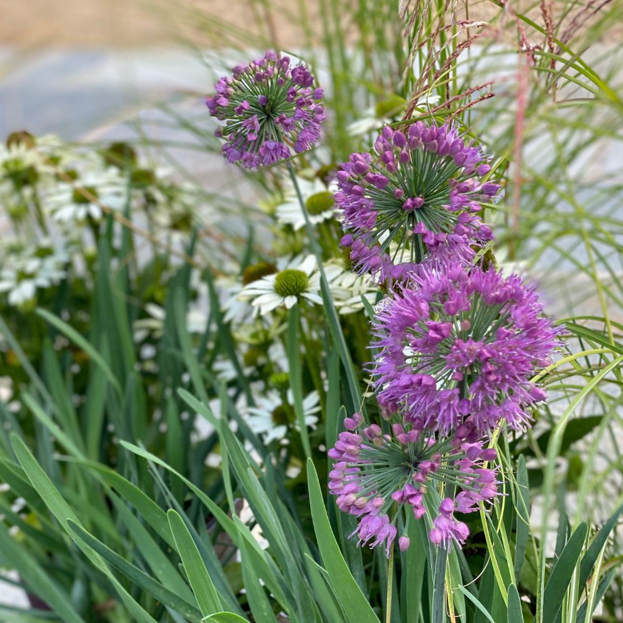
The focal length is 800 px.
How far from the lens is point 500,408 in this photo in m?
0.26

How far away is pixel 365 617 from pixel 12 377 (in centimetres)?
59

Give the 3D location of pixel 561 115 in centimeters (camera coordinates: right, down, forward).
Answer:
(29, -22, 91)

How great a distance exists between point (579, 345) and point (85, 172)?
617 millimetres

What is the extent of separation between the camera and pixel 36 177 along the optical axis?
818 millimetres

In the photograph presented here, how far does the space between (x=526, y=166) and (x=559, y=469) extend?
12.6 inches

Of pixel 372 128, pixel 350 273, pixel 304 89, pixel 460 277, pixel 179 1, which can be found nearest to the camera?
pixel 460 277

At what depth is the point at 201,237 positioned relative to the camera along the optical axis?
888 millimetres

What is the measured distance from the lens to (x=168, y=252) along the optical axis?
794mm

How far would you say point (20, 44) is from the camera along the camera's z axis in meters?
3.68

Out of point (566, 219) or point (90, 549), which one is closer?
point (90, 549)

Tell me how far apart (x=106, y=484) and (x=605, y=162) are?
2.75ft

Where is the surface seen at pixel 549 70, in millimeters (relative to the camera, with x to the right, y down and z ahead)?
(102, -103, 340)

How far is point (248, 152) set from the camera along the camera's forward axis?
355 mm

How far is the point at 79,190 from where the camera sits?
0.75 m

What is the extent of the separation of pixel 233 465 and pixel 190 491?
22 centimetres

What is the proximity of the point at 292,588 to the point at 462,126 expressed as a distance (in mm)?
235

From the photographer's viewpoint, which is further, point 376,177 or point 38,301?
point 38,301

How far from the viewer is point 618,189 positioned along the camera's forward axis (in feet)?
2.07

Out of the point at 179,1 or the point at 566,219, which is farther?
the point at 179,1

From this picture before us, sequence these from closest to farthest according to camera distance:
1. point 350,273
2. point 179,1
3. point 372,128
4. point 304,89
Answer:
point 304,89 → point 350,273 → point 372,128 → point 179,1

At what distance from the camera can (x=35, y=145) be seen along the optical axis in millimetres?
782

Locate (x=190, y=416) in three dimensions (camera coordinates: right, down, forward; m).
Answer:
(-0.10, 0.09, 0.66)
